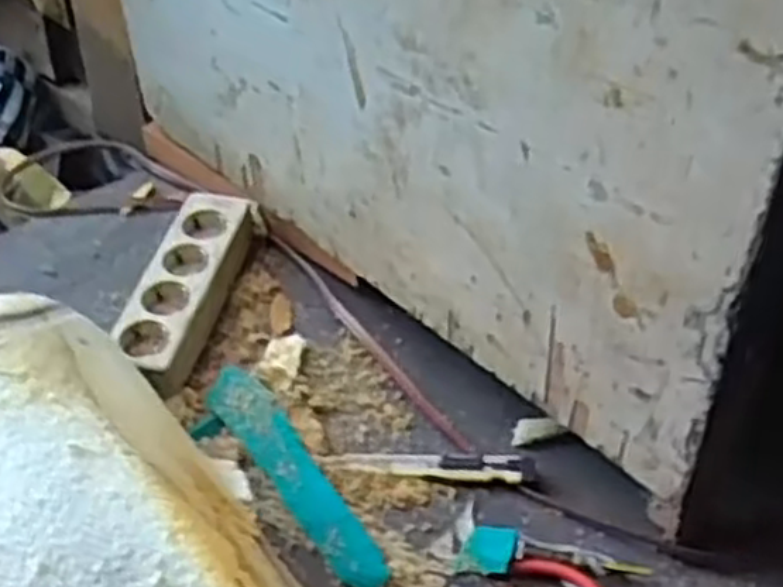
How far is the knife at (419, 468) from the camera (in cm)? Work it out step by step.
Opposite edges: (338, 468), (535, 468)
Physical size across the view ≈ 13.8 cm
Size in pixels = 535 - 338 = 197 px
Focal length ≈ 1020 px
Depth = focal length × physical size / size in pixels = 1020 × 13.8 / 197 = 71.5 cm
